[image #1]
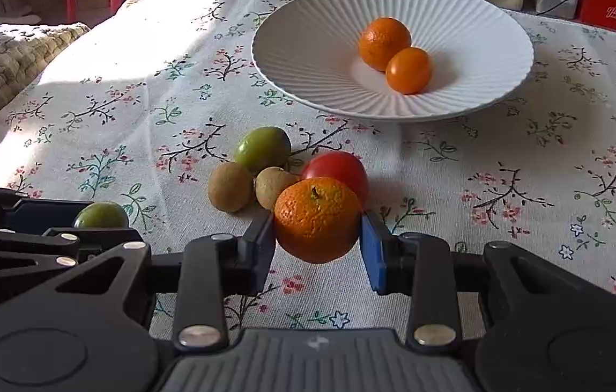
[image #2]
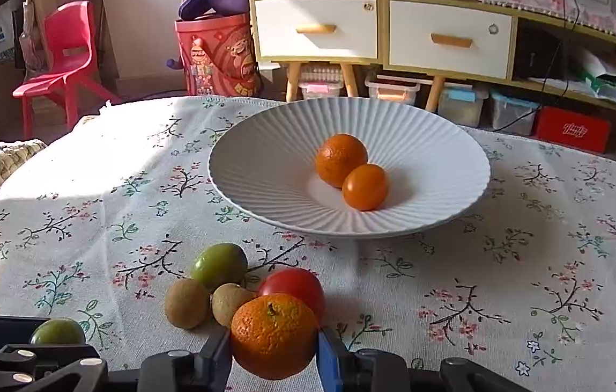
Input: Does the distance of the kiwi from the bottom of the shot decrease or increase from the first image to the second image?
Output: Decrease
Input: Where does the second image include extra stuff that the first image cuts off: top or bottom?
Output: Top
